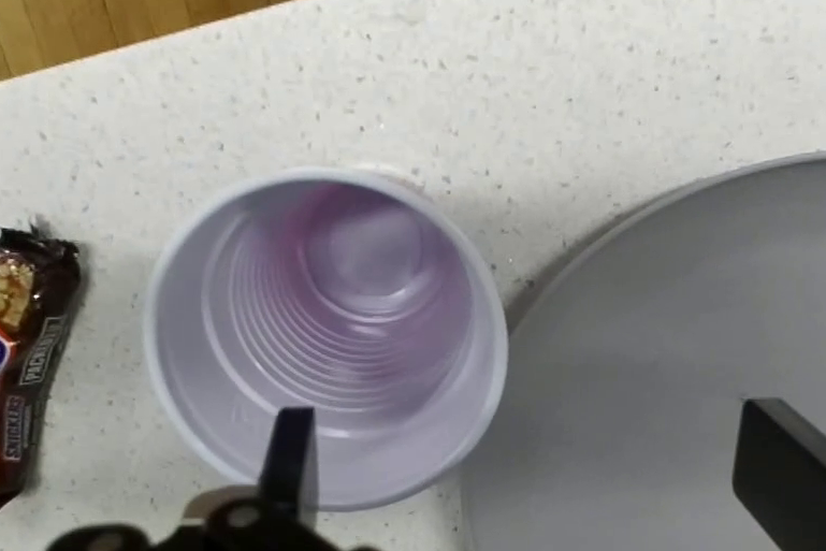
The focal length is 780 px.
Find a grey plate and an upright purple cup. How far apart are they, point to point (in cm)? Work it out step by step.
Grey plate: pixel (653, 291), depth ≈ 29.8 cm
Upright purple cup: pixel (329, 333), depth ≈ 29.5 cm
Offset in the image plane ≈ 12.4 cm
Depth offset = 29.8 - 29.5 = 0.3 cm
Straight-line distance = √(offset in the image plane² + depth offset²) = √(12.4² + 0.3²) = 12.4 cm
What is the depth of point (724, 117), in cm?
27.8
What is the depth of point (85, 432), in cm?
35.1
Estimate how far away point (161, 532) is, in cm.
36.5
